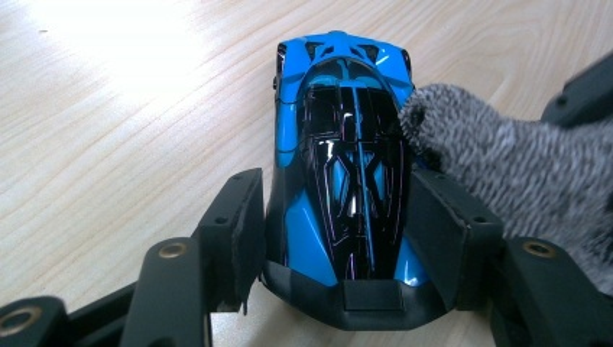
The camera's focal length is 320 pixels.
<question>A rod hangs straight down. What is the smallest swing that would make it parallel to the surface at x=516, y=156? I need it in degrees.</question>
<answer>54</answer>
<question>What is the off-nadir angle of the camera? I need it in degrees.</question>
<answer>30</answer>
